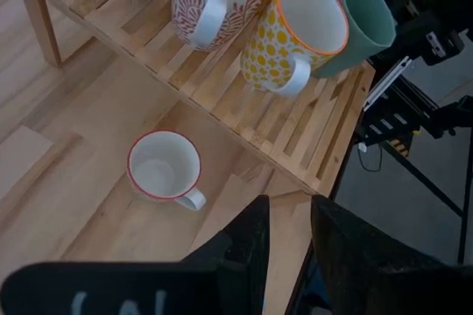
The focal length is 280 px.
Would it be correct to say the handle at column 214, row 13 sits farther from the lens than the dark green mug at column 379, row 23?
=> no
Is it accurate to tell a viewer of this photo that the dark green mug at column 379, row 23 sits on the right side of the red-rimmed white mug at column 163, row 157?
=> yes
Would the red-rimmed white mug at column 163, row 157 be in the half of this photo touching the neighbouring image if the neighbour went on the right?
=> no
Which side of the dark green mug at column 379, row 23, right or left from the camera's view, can a gripper come in from sideways with no risk of bumping the handle?
=> right
In the OpenGL convention, where the camera looks down the negative z axis, which object has a z value nearer to zero, the red-rimmed white mug at column 163, row 157 or the handle?
=> the handle
If the image is read out row by row starting from the top, is the red-rimmed white mug at column 163, row 157 reached after the handle?
=> yes
